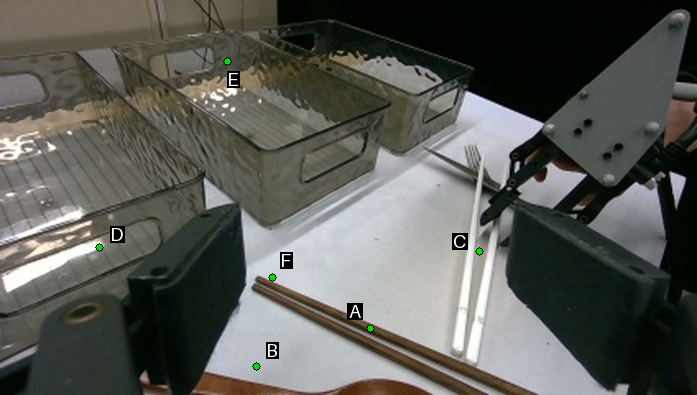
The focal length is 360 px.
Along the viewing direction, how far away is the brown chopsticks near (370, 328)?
23.8 centimetres

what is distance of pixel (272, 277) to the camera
26.3 centimetres

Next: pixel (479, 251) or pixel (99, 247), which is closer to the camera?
pixel (99, 247)

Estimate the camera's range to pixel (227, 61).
47.2 centimetres

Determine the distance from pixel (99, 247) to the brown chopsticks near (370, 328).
20.4 centimetres

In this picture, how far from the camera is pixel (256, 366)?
21.1 centimetres

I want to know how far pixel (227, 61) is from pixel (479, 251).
39.0 centimetres

